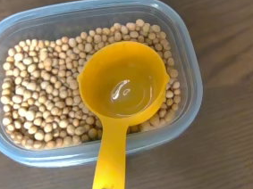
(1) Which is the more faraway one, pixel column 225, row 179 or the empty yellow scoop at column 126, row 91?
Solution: pixel column 225, row 179
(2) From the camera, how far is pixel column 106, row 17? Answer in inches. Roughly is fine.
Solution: 9
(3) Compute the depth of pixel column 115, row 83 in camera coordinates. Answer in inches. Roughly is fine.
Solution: 9
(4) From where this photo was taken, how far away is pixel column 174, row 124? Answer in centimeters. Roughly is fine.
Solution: 22
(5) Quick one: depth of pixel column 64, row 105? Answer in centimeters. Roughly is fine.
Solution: 23
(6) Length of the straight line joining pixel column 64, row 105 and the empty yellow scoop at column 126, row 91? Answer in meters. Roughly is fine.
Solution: 0.05
